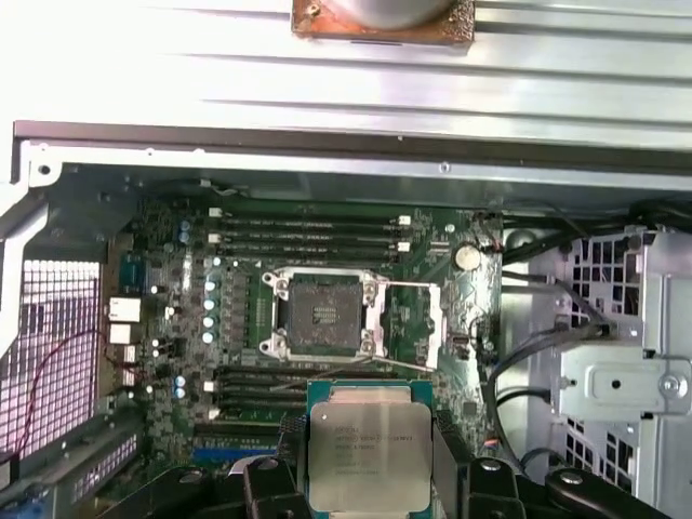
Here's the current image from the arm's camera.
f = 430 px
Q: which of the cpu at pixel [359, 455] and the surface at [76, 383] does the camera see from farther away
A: The surface at [76, 383] is the more distant one.
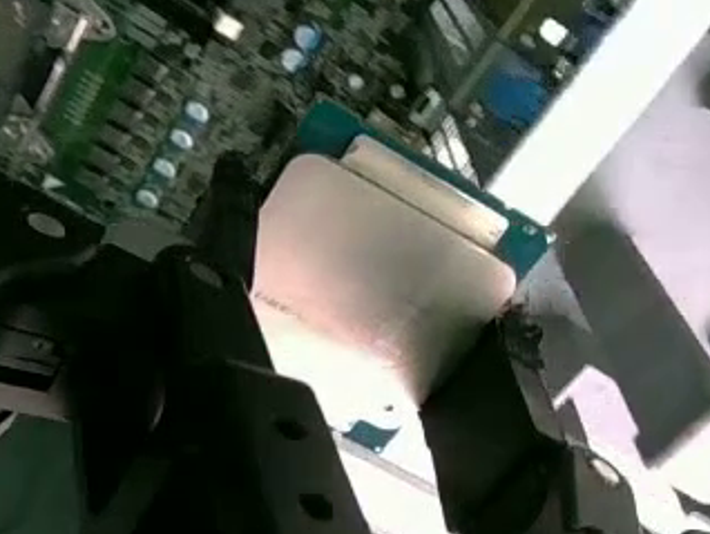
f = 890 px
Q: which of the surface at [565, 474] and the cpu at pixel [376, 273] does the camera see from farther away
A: The cpu at pixel [376, 273] is the more distant one.
